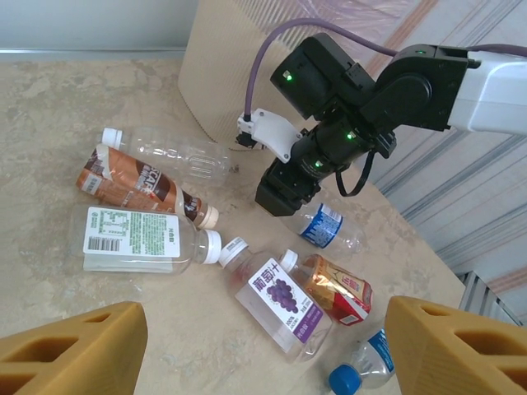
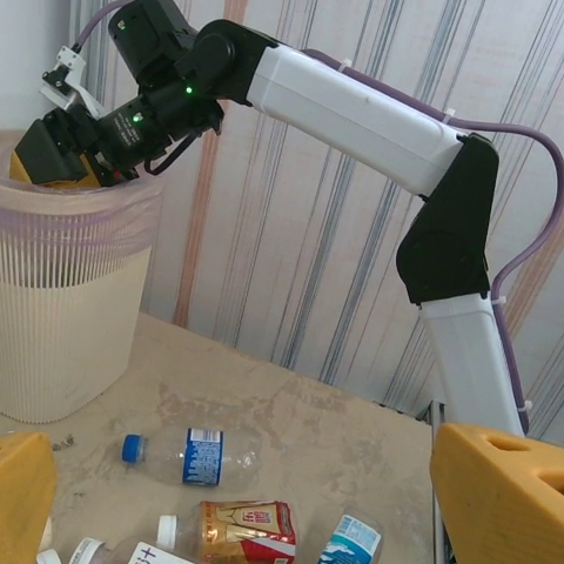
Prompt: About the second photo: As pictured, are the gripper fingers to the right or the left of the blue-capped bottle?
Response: right

